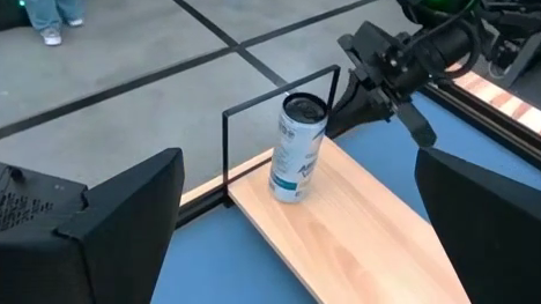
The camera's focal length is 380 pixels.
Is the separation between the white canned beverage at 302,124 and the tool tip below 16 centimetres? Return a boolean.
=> false
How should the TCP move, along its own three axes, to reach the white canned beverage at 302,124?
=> 3.2 centimetres right, 12.0 centimetres down, 30.5 centimetres forward
